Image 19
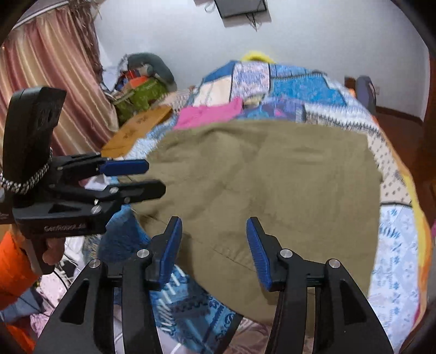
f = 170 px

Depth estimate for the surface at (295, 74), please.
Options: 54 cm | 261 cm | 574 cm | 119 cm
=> 54 cm
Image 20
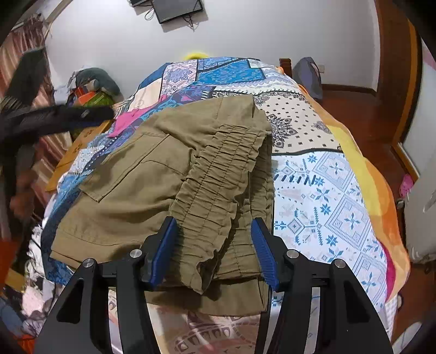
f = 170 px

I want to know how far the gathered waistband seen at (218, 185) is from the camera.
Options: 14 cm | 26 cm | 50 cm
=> 14 cm
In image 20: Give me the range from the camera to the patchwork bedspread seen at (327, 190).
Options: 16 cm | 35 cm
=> 16 cm
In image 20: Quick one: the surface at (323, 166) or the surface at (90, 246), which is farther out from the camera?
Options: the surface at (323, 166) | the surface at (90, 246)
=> the surface at (323, 166)
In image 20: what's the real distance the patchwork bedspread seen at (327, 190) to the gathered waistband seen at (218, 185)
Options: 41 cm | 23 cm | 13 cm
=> 13 cm
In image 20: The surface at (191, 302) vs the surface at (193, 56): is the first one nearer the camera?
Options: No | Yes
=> Yes
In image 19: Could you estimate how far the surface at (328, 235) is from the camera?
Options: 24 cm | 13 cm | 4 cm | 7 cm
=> 13 cm
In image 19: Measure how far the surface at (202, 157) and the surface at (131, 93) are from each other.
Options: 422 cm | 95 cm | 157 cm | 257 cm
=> 157 cm
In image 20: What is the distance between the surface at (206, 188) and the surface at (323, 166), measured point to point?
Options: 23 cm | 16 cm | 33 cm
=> 16 cm
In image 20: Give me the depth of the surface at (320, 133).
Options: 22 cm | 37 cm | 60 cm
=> 22 cm
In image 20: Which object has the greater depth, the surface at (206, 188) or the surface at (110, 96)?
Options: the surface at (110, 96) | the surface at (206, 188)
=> the surface at (110, 96)
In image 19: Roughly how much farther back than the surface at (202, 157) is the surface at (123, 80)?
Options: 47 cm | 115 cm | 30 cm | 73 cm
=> 115 cm
